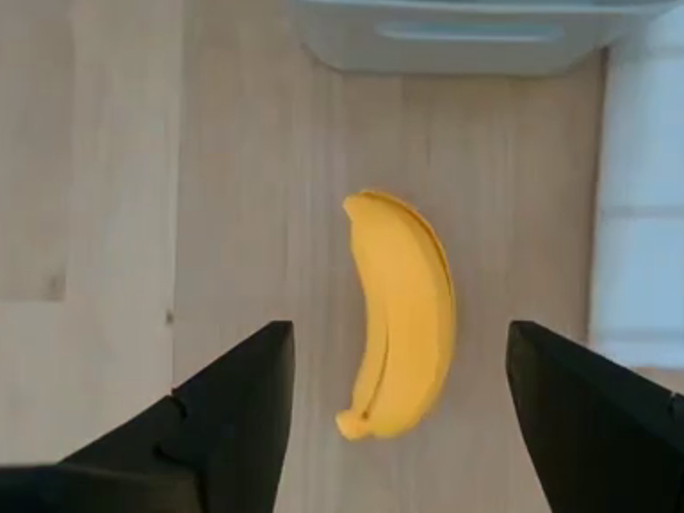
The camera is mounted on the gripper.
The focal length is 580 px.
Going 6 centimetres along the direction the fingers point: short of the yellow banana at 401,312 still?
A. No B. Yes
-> B
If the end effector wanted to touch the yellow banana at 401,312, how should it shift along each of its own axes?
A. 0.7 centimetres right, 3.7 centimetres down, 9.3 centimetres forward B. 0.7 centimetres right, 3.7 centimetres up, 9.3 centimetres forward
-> A
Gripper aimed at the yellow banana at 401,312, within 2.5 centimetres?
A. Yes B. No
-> B
